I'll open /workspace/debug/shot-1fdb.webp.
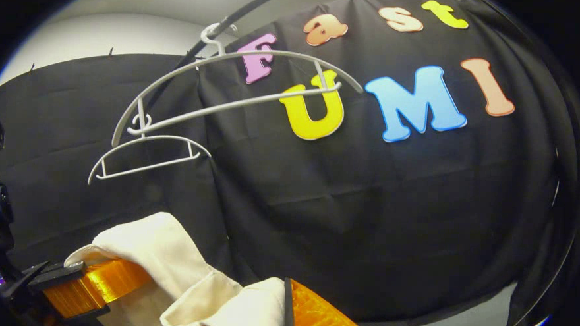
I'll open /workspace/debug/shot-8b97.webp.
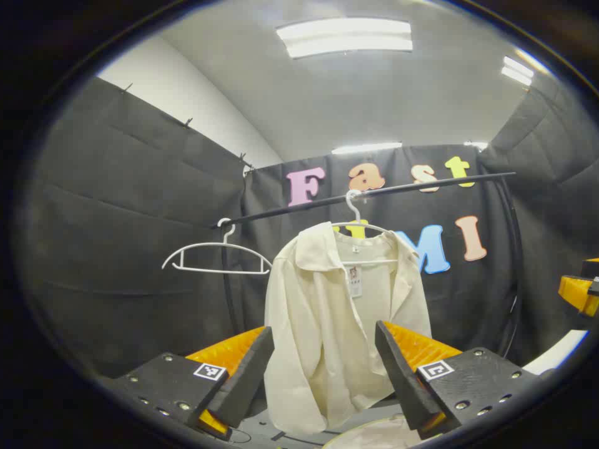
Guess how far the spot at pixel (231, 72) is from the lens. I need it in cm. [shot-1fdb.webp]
112.4 centimeters

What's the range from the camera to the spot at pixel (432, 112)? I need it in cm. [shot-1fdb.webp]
62.8 centimeters

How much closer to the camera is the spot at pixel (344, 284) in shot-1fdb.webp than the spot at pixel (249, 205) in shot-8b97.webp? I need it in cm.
76.0 centimeters

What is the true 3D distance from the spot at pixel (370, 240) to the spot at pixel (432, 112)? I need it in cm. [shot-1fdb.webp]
61.4 centimeters

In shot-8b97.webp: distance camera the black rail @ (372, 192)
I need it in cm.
51.9 centimeters

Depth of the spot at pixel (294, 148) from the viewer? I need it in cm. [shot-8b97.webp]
310.6 centimeters

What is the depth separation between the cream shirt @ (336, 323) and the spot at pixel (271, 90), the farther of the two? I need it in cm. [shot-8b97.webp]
158.5 centimeters

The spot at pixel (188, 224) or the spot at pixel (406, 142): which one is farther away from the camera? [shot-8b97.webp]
The spot at pixel (406, 142)

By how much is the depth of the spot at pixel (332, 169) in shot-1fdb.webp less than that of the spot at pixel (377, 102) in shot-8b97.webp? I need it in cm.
116.7 centimeters

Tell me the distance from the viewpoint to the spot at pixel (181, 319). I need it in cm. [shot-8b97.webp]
77.9 centimeters

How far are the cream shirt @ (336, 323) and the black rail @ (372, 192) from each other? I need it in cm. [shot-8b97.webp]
39.7 centimeters

